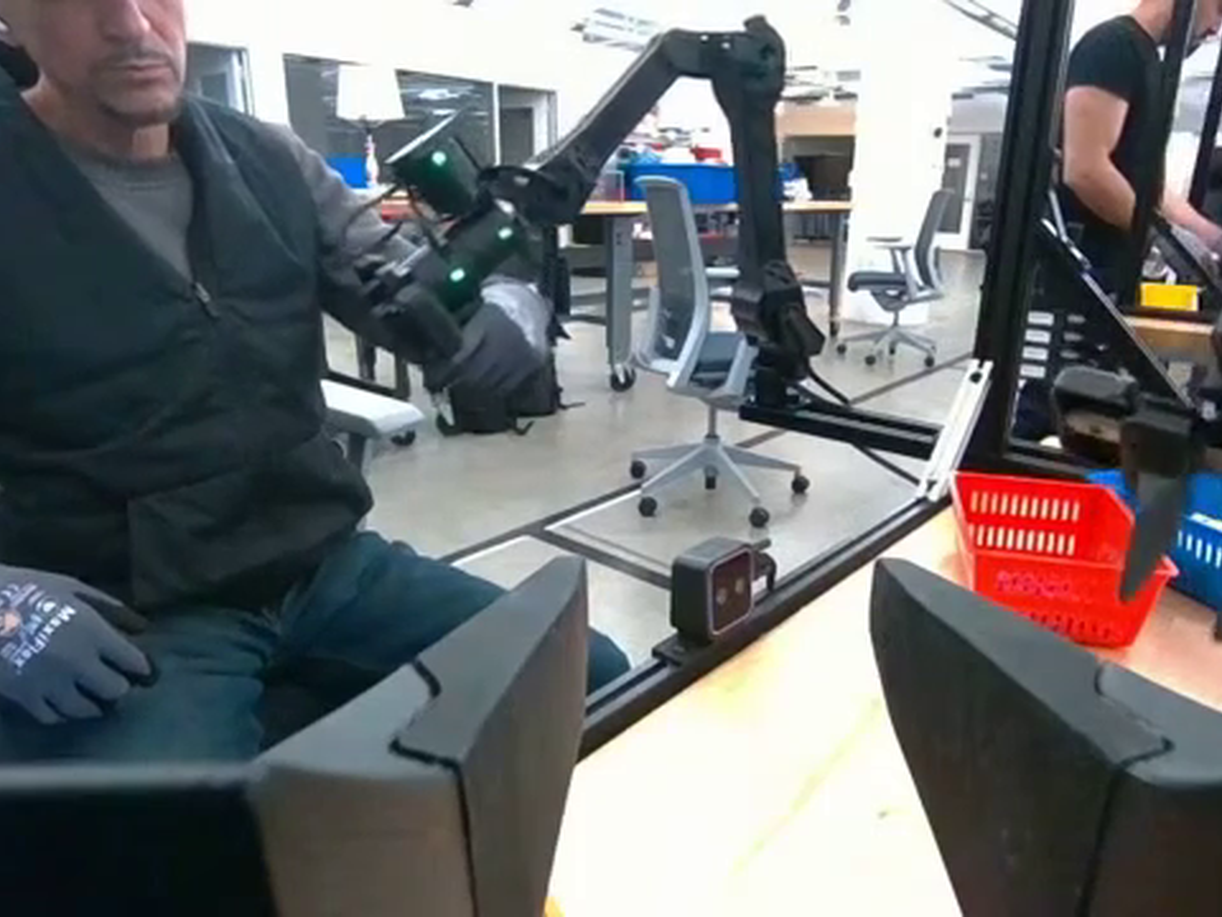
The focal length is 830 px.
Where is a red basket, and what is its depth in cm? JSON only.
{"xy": [1042, 526], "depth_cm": 59.6}
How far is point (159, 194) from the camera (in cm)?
72.2
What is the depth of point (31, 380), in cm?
68.7
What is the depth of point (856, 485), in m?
3.220
